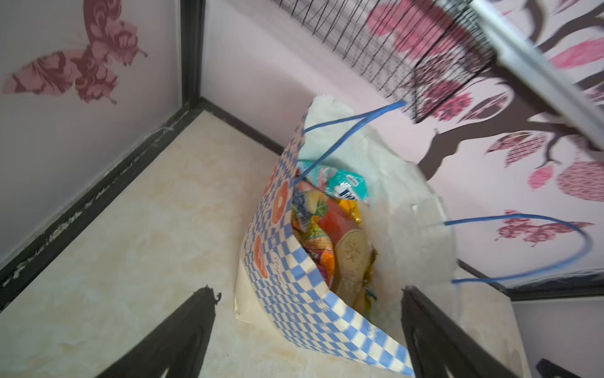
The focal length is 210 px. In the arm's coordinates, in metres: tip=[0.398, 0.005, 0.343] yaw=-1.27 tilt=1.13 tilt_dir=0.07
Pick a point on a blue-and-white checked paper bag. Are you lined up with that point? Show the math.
Blue-and-white checked paper bag: at (311, 317)
Going straight down, the gripper lands at: (217, 327)
Gap right in the image ~ 0.066 m
Gap up in the image ~ 0.003 m
Image right, in the arm's axes = (cos(yaw), sin(yaw)) = (cos(-1.27), sin(-1.27)) = (0.296, -0.955)
Image up, in the arm's axes = (-sin(yaw), cos(yaw)) = (0.955, 0.296)
Move = gap right * image right + gap up * image up = 0.066 * (0.296, -0.955) + 0.003 * (0.955, 0.296) = (0.022, -0.062) m
New position = tip + move = (0.398, 0.005) + (0.022, -0.062) = (0.420, -0.057) m
Distance to move = sqrt(0.022**2 + (-0.062)**2) = 0.066 m
Lined up (within 0.02 m)? 0.066 >= 0.02, so no
